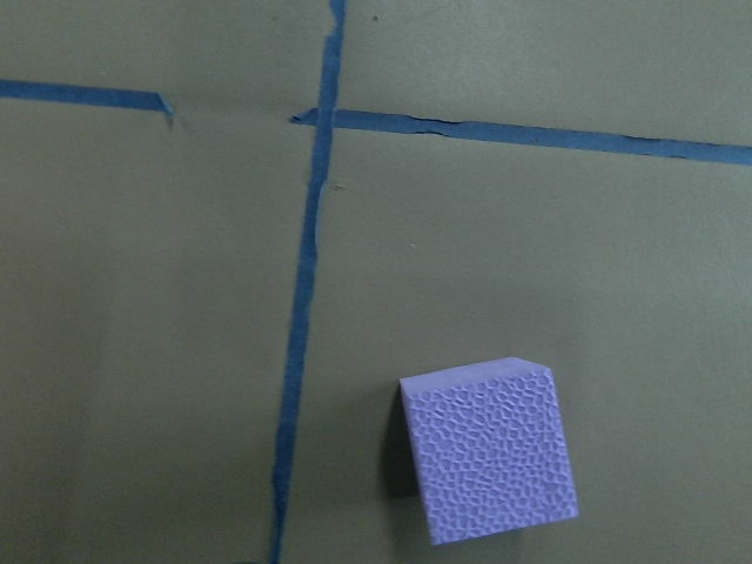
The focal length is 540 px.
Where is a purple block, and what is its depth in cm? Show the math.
Position in the image: (484, 422)
Edge pixels: (415, 462), (563, 432)
Size in the image = √((563 - 415)² + (462 - 432)²) = 151 px
Actual size ≈ 6.1 cm
Depth = focal length × actual size / size in the image = 540 × 6.1 / 151 = 21.8 cm
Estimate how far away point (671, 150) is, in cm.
28.9
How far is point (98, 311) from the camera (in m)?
0.284
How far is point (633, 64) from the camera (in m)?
0.293
